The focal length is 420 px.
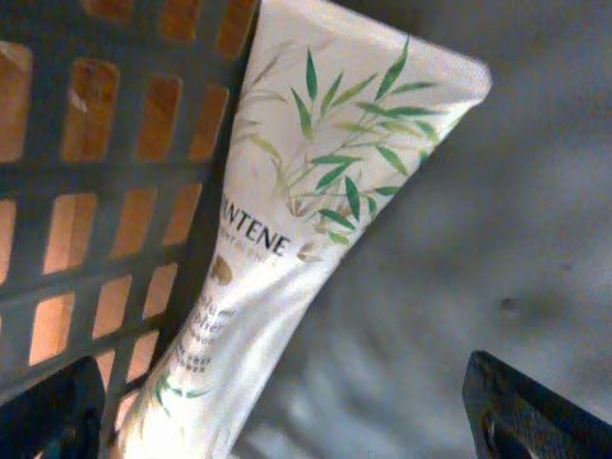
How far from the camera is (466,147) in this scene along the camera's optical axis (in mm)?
136

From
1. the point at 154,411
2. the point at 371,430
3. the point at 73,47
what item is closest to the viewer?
the point at 73,47

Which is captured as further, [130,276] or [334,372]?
[334,372]

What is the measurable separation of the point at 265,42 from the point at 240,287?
0.072 meters

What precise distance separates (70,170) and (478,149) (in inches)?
4.75

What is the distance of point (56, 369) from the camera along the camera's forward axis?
135 millimetres

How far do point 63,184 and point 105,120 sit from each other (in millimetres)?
20

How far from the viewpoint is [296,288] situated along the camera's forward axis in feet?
0.423

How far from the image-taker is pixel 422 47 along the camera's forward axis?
0.347ft

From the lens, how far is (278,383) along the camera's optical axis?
18.3 cm

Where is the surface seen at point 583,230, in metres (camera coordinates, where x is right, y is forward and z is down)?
(0.085, 0.130, 0.000)

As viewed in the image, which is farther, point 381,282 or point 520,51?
point 381,282

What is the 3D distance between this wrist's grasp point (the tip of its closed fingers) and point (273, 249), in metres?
0.038

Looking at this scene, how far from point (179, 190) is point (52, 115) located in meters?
0.056

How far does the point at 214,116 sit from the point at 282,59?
0.036m

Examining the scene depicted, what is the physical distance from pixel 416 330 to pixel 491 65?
0.093 metres

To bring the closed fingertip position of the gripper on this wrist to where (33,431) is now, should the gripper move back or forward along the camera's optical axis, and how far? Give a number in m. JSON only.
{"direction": "back", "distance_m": 0.027}

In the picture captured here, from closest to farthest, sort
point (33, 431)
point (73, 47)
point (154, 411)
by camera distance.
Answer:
point (33, 431), point (73, 47), point (154, 411)

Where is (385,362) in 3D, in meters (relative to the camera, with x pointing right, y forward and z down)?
(0.031, 0.163, 0.052)

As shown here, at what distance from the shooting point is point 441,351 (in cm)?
15.4

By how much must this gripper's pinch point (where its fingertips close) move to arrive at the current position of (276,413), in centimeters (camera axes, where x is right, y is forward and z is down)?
(-0.8, 9.3, 5.0)

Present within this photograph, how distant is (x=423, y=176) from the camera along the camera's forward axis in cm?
14.2

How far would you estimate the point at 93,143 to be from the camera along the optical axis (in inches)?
4.19

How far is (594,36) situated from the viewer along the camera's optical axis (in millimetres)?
118

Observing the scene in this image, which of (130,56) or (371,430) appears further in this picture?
(371,430)

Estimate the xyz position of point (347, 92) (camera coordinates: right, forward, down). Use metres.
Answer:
(0.011, 0.112, -0.037)

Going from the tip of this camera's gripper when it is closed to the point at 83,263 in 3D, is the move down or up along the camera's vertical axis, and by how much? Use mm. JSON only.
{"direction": "up", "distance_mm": 24}
